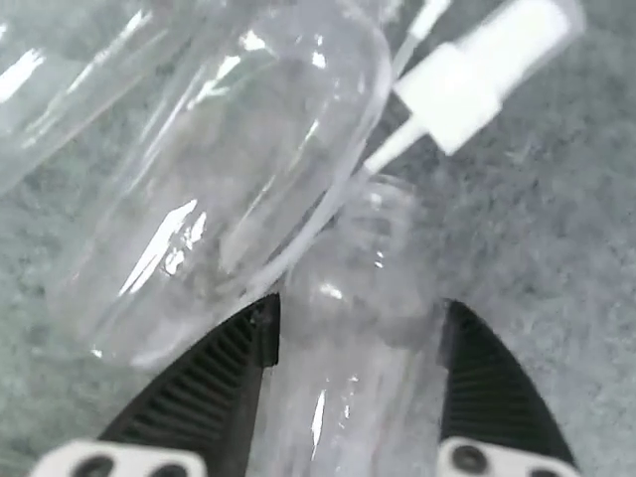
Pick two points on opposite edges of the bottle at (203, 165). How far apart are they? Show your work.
Physical size ≈ 5.3 cm
Edge pixels: (145, 130), (301, 225)
Size in pixels = sqrt((301 - 145)^2 + (225 - 130)^2) = 183 px
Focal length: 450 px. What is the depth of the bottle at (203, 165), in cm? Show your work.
Distance = focal length * physical size / size in pixels = 450 * 5.3 / 183 = 13.0 cm
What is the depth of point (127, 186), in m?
0.136
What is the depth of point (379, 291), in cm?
14.0
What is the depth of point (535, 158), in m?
0.137
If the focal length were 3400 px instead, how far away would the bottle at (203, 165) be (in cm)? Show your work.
Distance = focal length * physical size / size in pixels = 3400 * 5.3 / 183 = 98.5 cm
